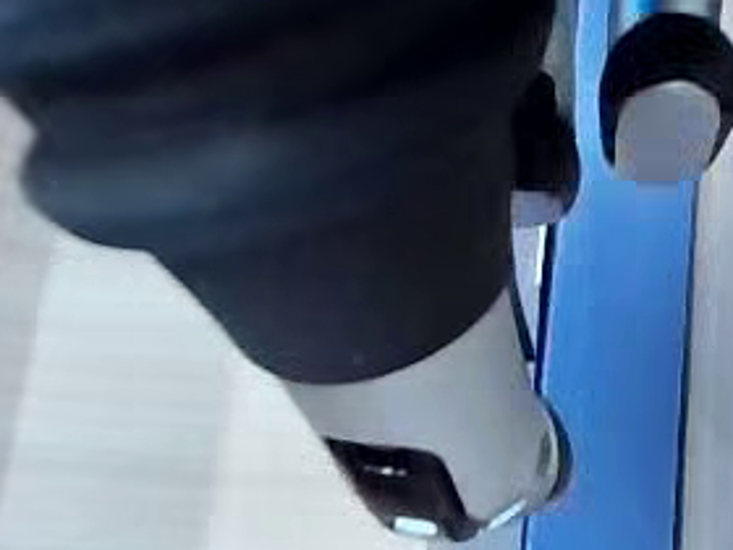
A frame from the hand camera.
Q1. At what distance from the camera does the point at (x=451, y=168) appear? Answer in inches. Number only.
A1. 2.5

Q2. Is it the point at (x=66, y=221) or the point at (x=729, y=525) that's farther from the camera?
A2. point at (x=729, y=525)

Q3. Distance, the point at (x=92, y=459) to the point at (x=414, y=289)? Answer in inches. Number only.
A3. 13.9

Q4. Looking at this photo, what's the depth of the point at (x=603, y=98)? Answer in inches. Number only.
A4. 4.5

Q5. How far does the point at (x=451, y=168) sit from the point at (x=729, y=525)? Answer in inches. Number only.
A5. 5.7

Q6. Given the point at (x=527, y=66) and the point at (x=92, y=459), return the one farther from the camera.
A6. point at (x=92, y=459)

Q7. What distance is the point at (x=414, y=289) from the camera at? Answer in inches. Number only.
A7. 2.7

